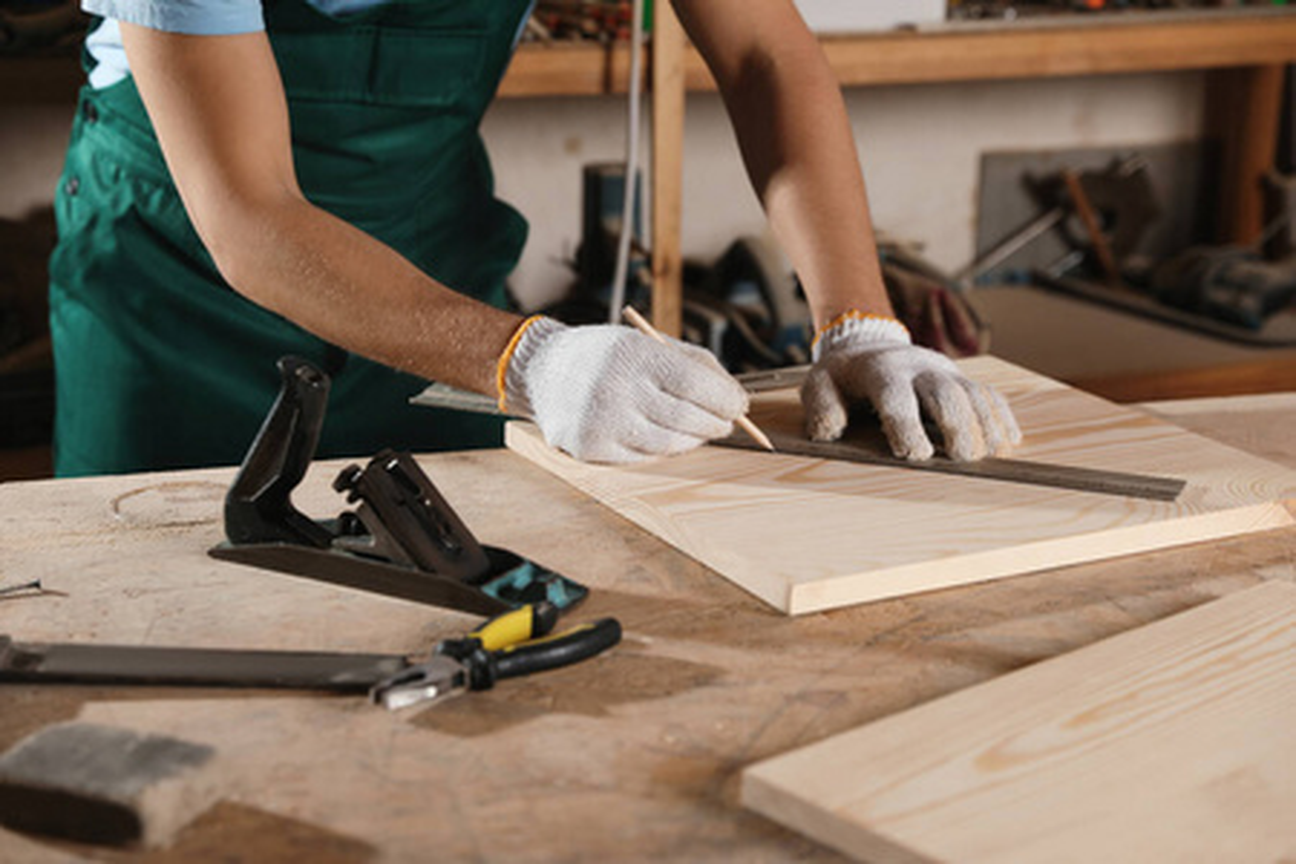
From where this photo was taken, how far away is the white knitted glove seen at x=617, y=390? Roughly is fine.
=> Around 5 feet.
What's the distance from my viewpoint to the glove cuff seen at x=519, y=364? Roughly is fine.
=> Around 5 feet.
Can you measure the pliers seen at x=496, y=655 to the white knitted glove seen at x=617, y=390? Roughly is fine.
=> Around 1 foot.
